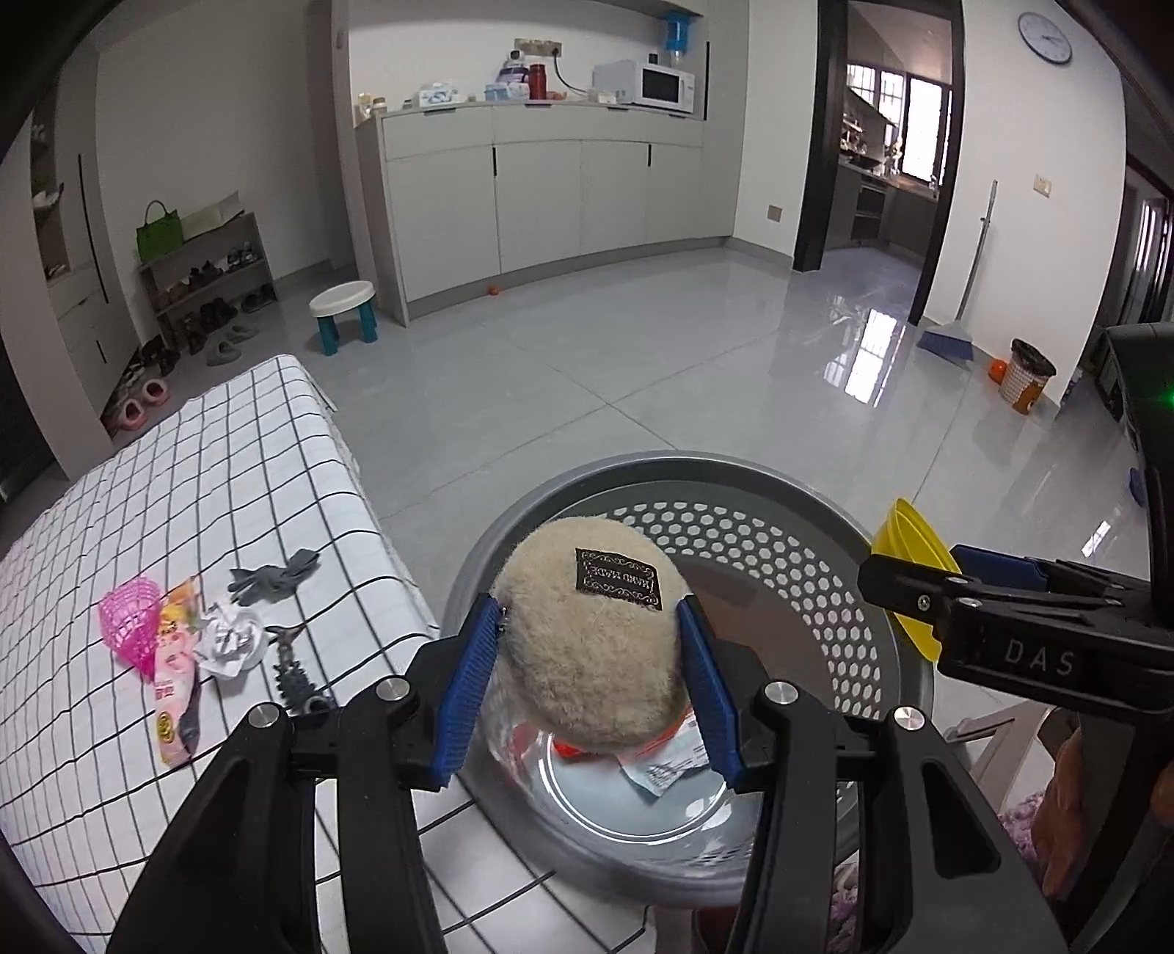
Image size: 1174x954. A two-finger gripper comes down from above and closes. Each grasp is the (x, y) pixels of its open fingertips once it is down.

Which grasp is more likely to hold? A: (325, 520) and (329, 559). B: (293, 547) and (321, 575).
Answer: B

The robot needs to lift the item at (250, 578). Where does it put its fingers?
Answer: [[269, 608], [274, 561]]

